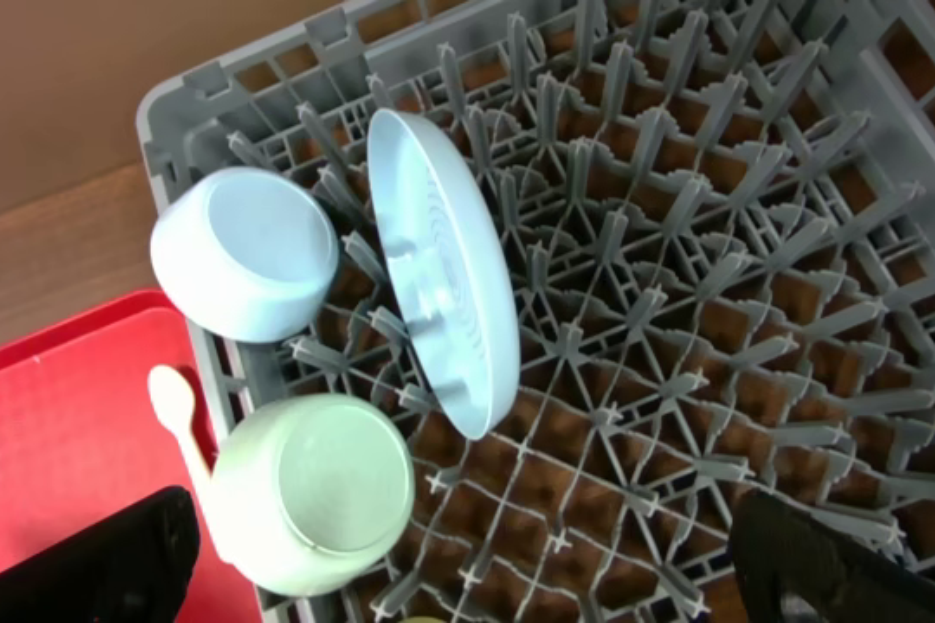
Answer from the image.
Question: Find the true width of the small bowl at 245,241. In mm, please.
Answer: 108

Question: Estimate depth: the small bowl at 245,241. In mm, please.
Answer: 337

